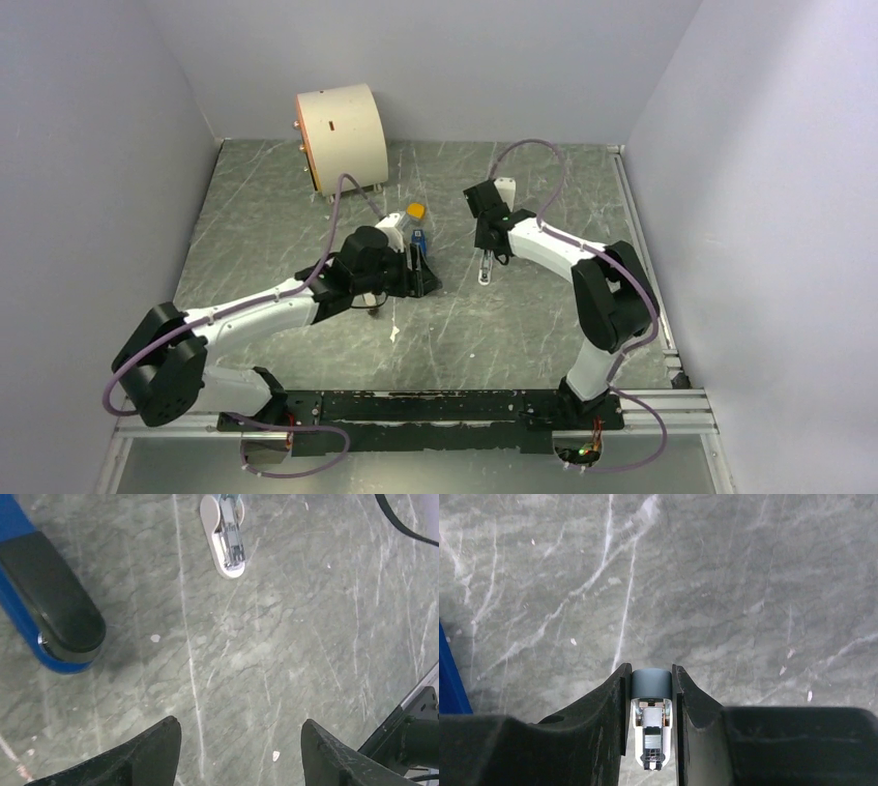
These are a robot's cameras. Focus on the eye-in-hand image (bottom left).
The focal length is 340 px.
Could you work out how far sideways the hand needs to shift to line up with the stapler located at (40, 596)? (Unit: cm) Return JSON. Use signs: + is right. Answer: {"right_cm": -9.8}
